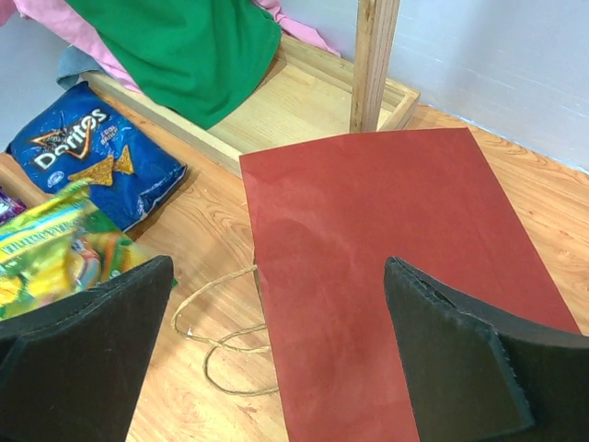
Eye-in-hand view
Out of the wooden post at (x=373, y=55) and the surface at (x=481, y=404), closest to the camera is the surface at (x=481, y=404).
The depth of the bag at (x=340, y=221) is 336 millimeters.
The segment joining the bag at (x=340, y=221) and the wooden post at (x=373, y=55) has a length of 156 millimeters.
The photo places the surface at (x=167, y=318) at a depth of 461 millimeters.
